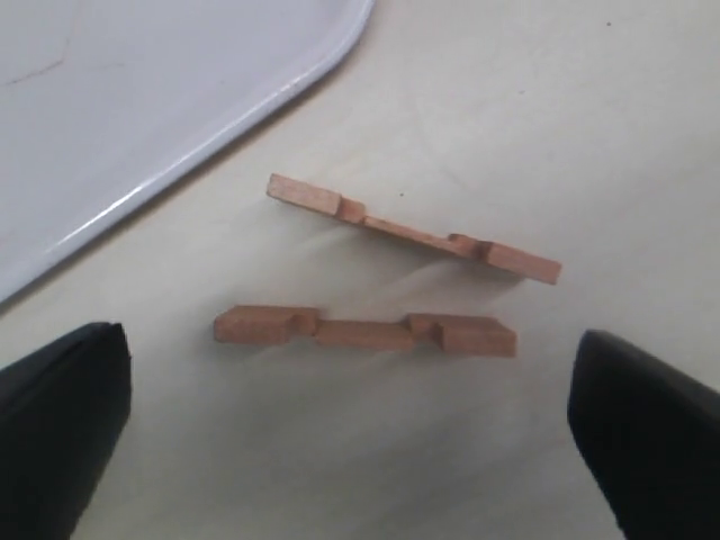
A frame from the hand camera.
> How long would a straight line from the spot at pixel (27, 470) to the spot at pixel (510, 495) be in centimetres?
12.4 cm
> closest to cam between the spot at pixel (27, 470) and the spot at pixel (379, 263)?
the spot at pixel (27, 470)
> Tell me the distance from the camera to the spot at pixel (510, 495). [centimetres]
15.8 cm
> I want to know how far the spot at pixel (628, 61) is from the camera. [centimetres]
15.6 cm
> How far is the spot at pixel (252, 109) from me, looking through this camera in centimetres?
14.9 cm
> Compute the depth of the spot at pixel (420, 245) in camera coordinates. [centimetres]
15.7 cm
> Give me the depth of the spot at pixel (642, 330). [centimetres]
15.7 cm
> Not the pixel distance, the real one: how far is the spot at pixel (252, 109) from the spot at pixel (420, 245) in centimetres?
5.9 cm
